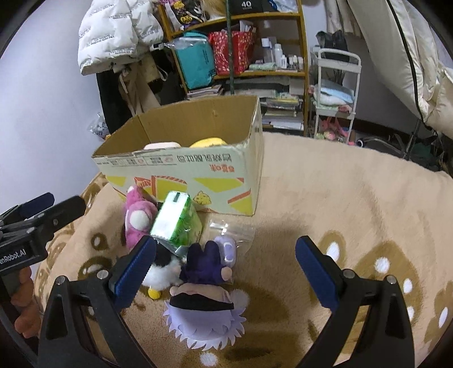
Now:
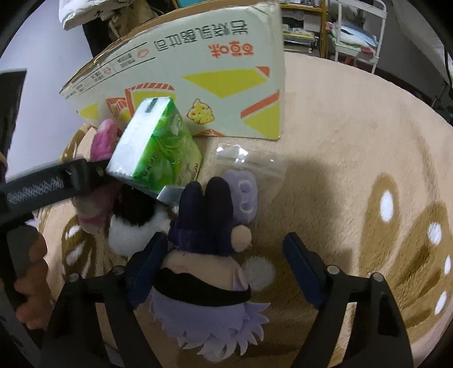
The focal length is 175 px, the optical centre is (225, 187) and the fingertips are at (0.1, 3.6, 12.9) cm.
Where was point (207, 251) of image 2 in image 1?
[206, 283]
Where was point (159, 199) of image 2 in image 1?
[175, 252]
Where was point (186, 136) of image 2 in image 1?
[194, 215]
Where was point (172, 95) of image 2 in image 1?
[185, 187]
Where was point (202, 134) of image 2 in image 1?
[203, 210]
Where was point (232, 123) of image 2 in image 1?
[222, 205]
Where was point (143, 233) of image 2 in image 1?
[163, 271]
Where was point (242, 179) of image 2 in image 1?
[226, 241]
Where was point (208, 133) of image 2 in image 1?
[206, 210]
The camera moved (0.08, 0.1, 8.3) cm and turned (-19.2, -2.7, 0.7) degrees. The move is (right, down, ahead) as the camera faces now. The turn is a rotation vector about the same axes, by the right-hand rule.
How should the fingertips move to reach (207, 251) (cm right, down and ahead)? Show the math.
In image 1: (206, 283)
Lens distortion: too large to triangulate
Estimated depth ≈ 9.3 cm
Right of the camera ≈ -1.1 cm
Down from the camera ≈ 3.6 cm
From the fingertips = (right, down, depth) − fingertips = (-1.1, 3.6, 9.3) − (0.1, 3.6, 12.9) = (-1.2, 0.0, -3.6) cm
Is that point where the fingertips would close? maybe
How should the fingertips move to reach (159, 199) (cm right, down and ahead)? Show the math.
In image 1: (175, 252)
Lens distortion: small
Corrected for the turn = (175, 252) rotated by (19.2, 2.7, -0.7) degrees = (187, 191)
Shift in x = 187 − 159 = 28 px
Pixels from centre = 187 − 225 = -38 px
Depth = (focal length × move right − pixels from centre × move ahead) / shift = (175 × 0.08 − (-38) × 8.3) / 28 = (14 − (-315.4)) / 28 = 329.4 / 28 = 11.8 cm
Right of the camera ≈ -4.7 cm
Down from the camera ≈ 0.8 cm
From the fingertips = (right, down, depth) − fingertips = (-4.7, 0.8, 11.8) − (0.1, 3.6, 12.9) = (-4.8, -2.8, -1.1) cm
Is that point where the fingertips would close? no
